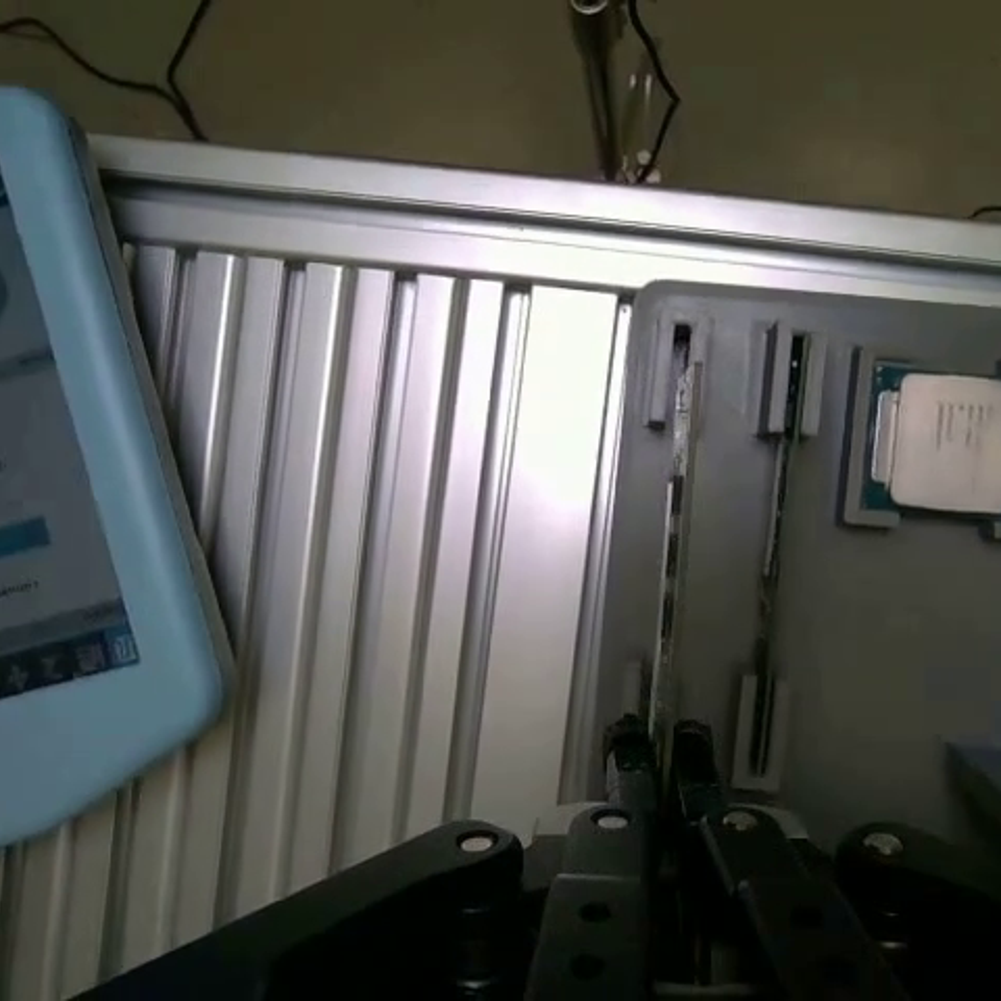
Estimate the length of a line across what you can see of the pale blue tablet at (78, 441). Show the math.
True size ~ 21.4 cm
Opposite edges: (78, 132), (78, 812)
Size in pixels = 812 - 132 = 680 px
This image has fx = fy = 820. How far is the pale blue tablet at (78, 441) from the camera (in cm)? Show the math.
Depth = focal length * true size / size in pixels = 820 * 21.4 / 680 = 25.8 cm
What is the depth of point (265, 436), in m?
0.288
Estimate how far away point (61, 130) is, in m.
0.248
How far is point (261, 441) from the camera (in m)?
0.287
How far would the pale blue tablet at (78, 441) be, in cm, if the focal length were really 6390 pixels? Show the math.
Depth = focal length * true size / size in pixels = 6390 * 21.4 / 680 = 201.1 cm
